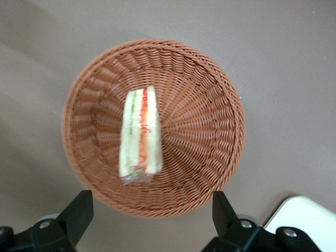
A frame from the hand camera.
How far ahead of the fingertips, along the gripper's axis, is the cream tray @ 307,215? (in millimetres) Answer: Roughly 214 mm.
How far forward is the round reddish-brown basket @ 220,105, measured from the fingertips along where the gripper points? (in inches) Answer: Still 7.2 in.
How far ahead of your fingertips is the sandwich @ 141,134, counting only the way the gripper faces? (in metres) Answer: 0.125 m ahead.
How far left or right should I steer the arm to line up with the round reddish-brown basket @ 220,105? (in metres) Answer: Should be 0.098 m right.
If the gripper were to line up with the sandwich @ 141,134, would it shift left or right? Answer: Left, no doubt.
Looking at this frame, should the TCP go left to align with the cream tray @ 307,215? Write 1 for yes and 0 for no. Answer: 0
